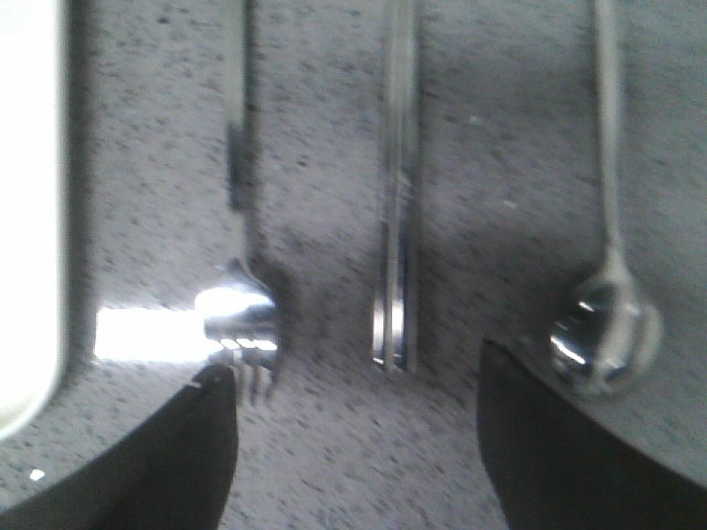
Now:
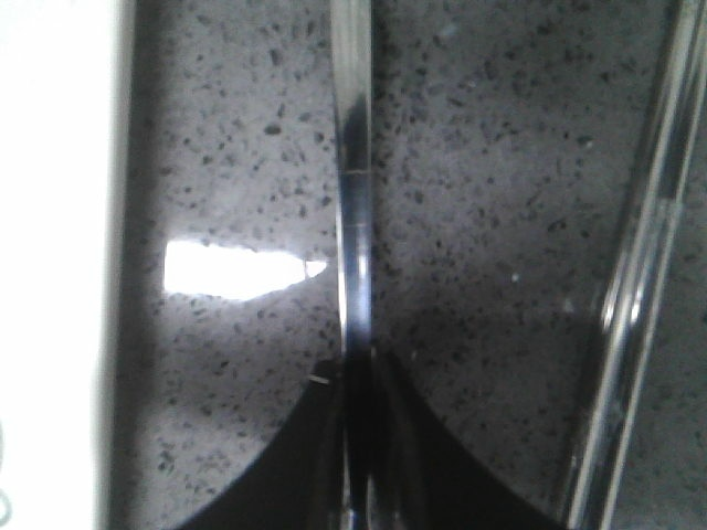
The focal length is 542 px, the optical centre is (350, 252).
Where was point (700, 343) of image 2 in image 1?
[450, 135]
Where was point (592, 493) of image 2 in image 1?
[401, 243]
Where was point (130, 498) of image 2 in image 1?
[86, 289]
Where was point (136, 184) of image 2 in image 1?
[79, 63]
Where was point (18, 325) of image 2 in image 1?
[0, 166]
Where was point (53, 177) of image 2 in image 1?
[23, 61]
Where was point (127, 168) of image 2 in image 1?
[73, 50]
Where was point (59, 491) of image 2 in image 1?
[32, 288]
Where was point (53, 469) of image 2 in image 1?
[27, 271]
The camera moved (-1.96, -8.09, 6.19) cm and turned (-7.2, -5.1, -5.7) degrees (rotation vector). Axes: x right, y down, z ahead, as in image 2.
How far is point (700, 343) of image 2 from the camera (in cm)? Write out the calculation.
Match in image 1: (450, 135)
Lens distortion: small
With the camera's turn undone = (450, 135) rotated by (7.2, 5.1, 5.7) degrees = (521, 72)
Disparity in y = 72 − 343 = -271 px
Pixels from centre = 72 − 252 = -180 px
Depth = (focal length × move down − pixels from centre × move ahead) / disparity = (542 × (-8.09) − (-180) × 6.19) / (-271) = (-4384.78 − (-1114.2)) / (-271) = -3270.58 / (-271) = 12.1 cm
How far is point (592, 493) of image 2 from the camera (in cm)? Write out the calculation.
Match in image 1: (401, 243)
Lens distortion: small
With the camera's turn undone = (401, 243) rotated by (7.2, 5.1, 5.7) degrees = (455, 182)
Disparity in y = 182 − 493 = -311 px
Pixels from centre = 182 − 252 = -70 px
Depth = (focal length × move down − pixels from centre × move ahead) / disparity = (542 × (-8.09) − (-70) × 6.19) / (-311) = (-4384.78 − (-433.3)) / (-311) = -3951.48 / (-311) = 12.7 cm
